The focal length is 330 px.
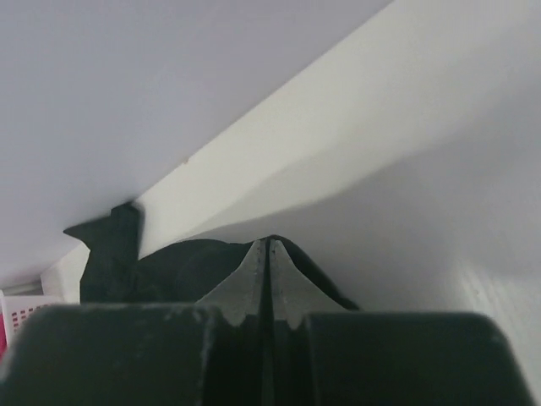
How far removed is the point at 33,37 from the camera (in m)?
0.155

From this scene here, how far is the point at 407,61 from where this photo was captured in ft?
0.679

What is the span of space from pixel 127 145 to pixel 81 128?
0.167 feet

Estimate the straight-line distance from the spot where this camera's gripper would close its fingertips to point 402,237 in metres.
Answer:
0.112

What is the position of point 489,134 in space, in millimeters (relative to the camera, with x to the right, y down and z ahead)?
(121, -40, 181)

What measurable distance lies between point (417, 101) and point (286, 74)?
4.08 inches

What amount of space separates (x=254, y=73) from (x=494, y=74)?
15.3cm

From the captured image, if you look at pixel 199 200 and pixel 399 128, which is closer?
pixel 399 128

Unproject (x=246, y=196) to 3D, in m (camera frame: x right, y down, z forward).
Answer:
(-0.024, -0.010, 0.314)

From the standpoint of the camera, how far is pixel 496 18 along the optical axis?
175 millimetres

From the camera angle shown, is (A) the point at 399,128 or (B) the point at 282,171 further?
(B) the point at 282,171

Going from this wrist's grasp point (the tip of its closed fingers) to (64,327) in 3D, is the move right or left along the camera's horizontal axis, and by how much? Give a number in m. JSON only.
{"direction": "left", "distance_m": 0.019}

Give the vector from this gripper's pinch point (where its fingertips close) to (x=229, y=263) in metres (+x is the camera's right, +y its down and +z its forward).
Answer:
(-0.040, 0.038, 0.176)

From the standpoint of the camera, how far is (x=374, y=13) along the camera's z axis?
21.7 cm

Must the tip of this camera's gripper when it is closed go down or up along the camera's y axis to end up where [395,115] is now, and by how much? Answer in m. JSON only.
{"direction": "up", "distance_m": 0.078}

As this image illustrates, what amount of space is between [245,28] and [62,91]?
117 millimetres

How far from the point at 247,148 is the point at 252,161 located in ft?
0.047

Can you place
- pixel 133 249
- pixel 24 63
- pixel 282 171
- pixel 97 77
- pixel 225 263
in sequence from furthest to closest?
pixel 133 249, pixel 225 263, pixel 282 171, pixel 97 77, pixel 24 63

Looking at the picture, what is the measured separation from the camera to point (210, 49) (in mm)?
203

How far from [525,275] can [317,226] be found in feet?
0.442

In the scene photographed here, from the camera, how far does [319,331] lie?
36 mm

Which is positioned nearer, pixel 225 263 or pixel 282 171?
pixel 282 171

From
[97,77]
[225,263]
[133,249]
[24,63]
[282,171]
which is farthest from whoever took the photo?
[133,249]

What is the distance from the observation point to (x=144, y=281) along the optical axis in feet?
1.433

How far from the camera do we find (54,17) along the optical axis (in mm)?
148

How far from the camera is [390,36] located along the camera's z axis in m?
0.213

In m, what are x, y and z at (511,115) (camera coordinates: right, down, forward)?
(0.128, -0.049, 0.174)
